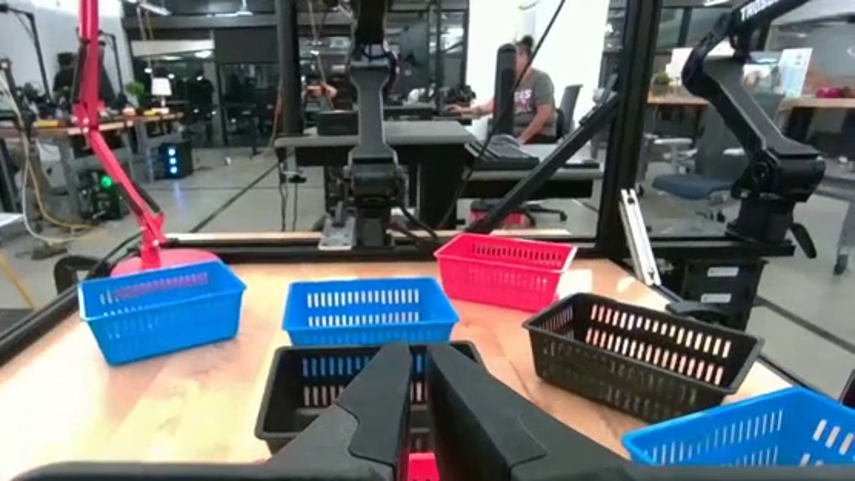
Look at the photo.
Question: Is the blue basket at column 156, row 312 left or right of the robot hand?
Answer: That's left.

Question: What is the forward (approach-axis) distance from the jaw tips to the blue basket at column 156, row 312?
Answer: About 33.5 cm, forward only.

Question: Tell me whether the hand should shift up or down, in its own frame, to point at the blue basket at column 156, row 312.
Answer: In the gripper's frame, pointing straight at the blue basket at column 156, row 312 requires the gripper to move down.

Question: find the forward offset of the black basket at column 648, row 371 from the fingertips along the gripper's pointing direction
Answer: About 22.1 cm.

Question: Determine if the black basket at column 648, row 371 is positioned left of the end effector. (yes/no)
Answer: no

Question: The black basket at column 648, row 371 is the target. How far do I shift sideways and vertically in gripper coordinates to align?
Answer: The gripper should go 19.4 cm to the right and 12.9 cm down.

